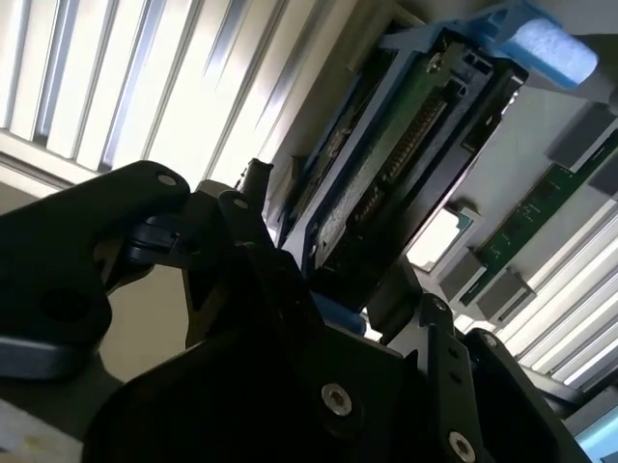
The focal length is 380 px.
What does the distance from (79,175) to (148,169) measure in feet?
0.646

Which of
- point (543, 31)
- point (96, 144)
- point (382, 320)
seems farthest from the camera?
point (96, 144)

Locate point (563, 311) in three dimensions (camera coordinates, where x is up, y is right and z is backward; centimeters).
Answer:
(-6.6, 20.6, -30.5)

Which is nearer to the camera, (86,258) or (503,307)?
(86,258)

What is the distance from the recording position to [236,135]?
245mm

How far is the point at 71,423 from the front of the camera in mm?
54

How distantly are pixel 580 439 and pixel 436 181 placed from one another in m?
0.366

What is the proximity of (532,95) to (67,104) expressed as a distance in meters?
0.281

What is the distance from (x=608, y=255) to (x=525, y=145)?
0.402ft

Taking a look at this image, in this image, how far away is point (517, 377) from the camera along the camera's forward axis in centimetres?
10.0

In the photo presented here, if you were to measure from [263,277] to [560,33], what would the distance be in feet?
0.232

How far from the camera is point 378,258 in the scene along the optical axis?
0.327 ft

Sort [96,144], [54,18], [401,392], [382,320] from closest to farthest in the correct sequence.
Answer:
[401,392]
[382,320]
[54,18]
[96,144]

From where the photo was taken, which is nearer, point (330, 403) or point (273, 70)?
point (330, 403)

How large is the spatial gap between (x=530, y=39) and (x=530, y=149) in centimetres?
19.6

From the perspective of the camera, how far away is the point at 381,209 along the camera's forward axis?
3.72 inches

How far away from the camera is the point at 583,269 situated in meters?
0.284

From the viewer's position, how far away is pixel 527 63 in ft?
0.220

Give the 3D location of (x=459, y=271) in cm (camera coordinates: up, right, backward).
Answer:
(-2.9, 10.7, -26.9)

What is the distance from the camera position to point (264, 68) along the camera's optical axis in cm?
22.3

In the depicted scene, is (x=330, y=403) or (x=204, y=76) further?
(x=204, y=76)

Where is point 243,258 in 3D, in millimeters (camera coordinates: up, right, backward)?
(-7, -15, -90)

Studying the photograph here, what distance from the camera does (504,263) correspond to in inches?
9.86
